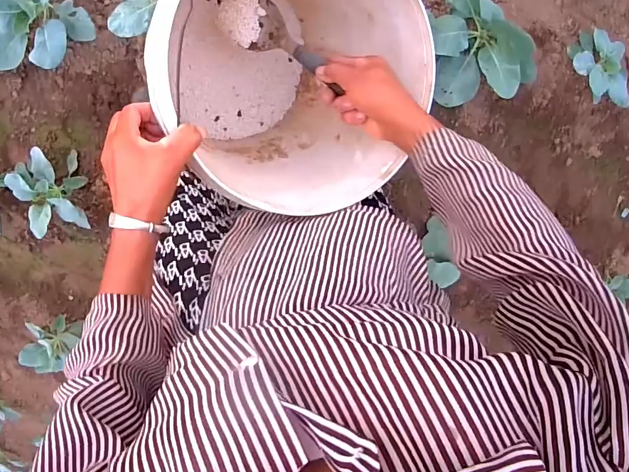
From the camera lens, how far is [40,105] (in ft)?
3.66

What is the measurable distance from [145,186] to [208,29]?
370 millimetres

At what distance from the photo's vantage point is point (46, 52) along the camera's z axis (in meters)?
0.85

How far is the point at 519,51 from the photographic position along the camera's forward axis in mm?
897

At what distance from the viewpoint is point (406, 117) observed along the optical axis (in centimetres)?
42.3

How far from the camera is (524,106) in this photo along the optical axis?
3.657 ft

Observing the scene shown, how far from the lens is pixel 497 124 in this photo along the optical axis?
46.13 inches

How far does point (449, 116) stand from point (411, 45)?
0.73m

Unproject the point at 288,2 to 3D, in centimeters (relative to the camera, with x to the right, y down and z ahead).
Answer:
(-2.6, -35.8, 60.7)

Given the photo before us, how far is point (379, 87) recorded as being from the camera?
0.43 metres

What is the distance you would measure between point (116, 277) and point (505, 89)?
0.94 meters

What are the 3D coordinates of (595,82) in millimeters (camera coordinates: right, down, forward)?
(791, -364, 947)

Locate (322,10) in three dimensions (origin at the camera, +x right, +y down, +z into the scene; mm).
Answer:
(25, -319, 571)

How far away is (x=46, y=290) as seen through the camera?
1.39m

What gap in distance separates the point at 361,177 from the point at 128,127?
266mm

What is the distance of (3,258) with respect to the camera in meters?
1.38
